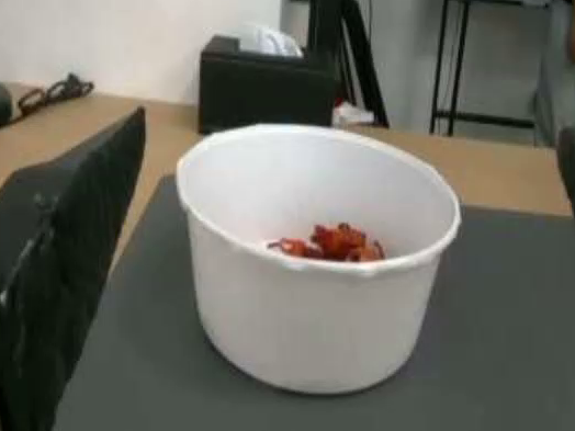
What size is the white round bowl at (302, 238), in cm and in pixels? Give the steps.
Physical size: about 22.0 cm
Opposite edges: (251, 375), (342, 132)
Size in pixels = sqrt((342 - 251)^2 + (375 - 132)^2) = 259 px
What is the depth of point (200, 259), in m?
0.39
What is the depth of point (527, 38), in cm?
301.5
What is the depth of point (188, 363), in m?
0.40
